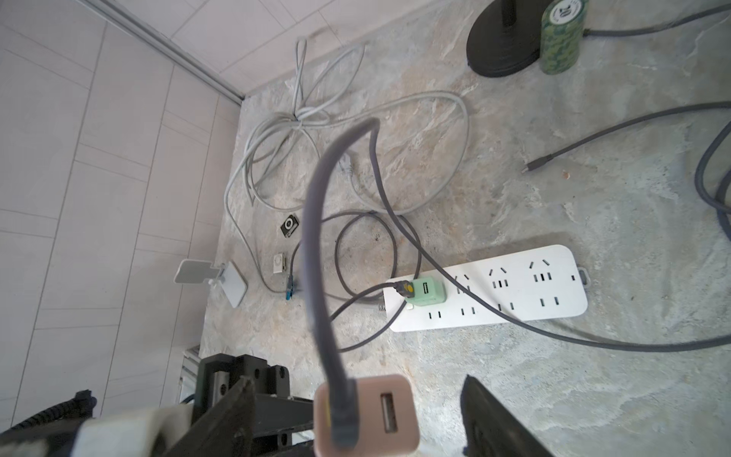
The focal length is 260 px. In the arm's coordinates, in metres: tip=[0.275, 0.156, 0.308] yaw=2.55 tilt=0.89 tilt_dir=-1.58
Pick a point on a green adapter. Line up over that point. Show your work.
Green adapter: pixel (425, 293)
Going straight down, the gripper lands at: (482, 333)
Error right in the image ≈ -0.050 m
Error up in the image ≈ 0.046 m
Image right, in the arm's axes = (cos(yaw), sin(yaw)) = (cos(2.55), sin(2.55)) = (-0.830, 0.558)
Image up, in the arm's axes = (-sin(yaw), cos(yaw)) = (-0.558, -0.830)
Move = error right × image right + error up × image up = -0.050 × (-0.830, 0.558) + 0.046 × (-0.558, -0.830) = (0.016, -0.066) m
New position = tip + move = (0.275, 0.156) + (0.016, -0.066) = (0.291, 0.090) m
Length of the move = √(0.016² + (-0.066)²) = 0.068 m
Lined up before moving (within 0.02 m)? 0.068 ≥ 0.02, so no
